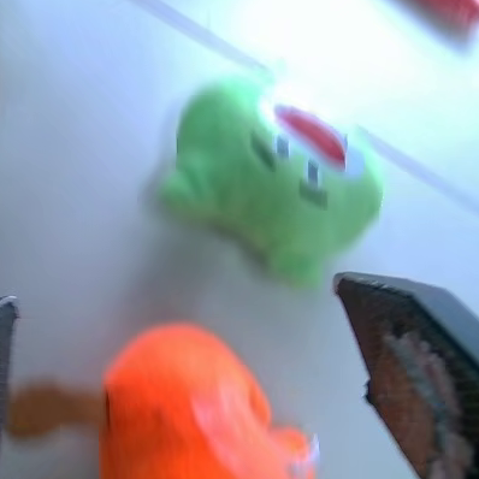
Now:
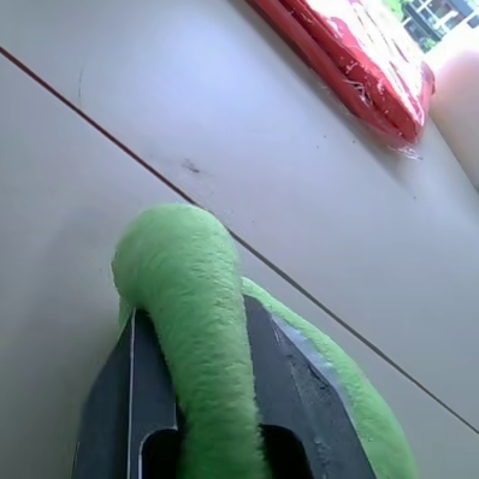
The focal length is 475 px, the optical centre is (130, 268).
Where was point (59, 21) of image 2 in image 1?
[226, 18]
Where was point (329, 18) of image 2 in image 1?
out of view
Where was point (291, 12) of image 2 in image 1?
out of view
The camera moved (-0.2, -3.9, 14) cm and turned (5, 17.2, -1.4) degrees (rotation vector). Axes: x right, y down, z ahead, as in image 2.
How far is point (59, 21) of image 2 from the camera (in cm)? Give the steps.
In image 1: (226, 18)
Lens distortion: small
Corrected for the turn = (226, 18) rotated by (-5, -17.2, 1.4) degrees = (86, 73)
Disparity in y = 73 - 21 = 52 px
Pixels from centre = 73 - 268 = -195 px
Depth = (focal length * move down - pixels from centre * move ahead) / disparity = (475 * (-3.9) - (-195) * 14) / 52 = (-1852.5 - (-2730)) / 52 = 877.5 / 52 = 16.9 cm
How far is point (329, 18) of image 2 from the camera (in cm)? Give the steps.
In image 1: out of view, so can't triangulate
Depth ~ 29.2 cm
